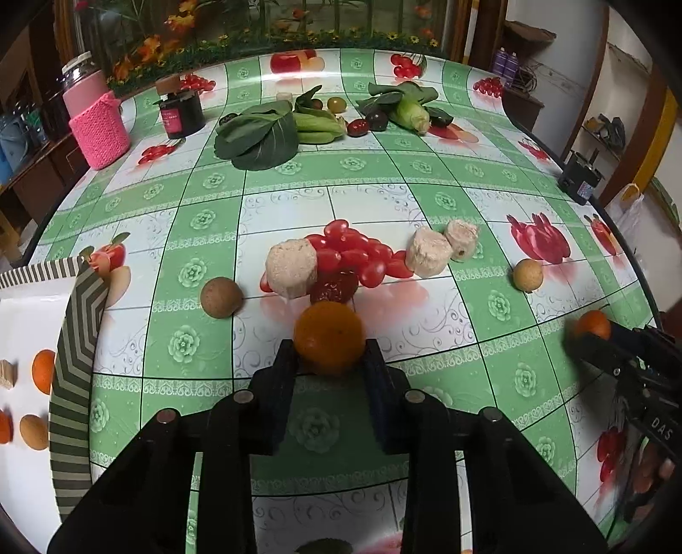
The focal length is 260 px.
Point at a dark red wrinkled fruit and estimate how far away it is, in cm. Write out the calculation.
Position in the image: (333, 287)
Opposite edges: (311, 286), (357, 286)
Span in pixels = 357 - 311 = 46 px
Physical span ≈ 2.4 cm
Depth = focal length · physical span / span in pixels = 260 · 2.4 / 46 = 13.6 cm
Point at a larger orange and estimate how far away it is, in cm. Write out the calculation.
Position in the image: (329, 337)
Opposite edges: (307, 307), (352, 366)
Span in pixels = √((352 - 307)² + (366 - 307)²) = 74 px
Physical span ≈ 3.2 cm
Depth = focal length · physical span / span in pixels = 260 · 3.2 / 74 = 11.2 cm
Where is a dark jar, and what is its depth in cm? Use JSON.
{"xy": [181, 112], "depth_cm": 24.4}
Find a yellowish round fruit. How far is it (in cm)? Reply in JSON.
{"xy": [527, 276], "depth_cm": 13.8}
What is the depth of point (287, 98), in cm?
31.9
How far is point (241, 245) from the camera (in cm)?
16.6
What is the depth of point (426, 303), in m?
0.145
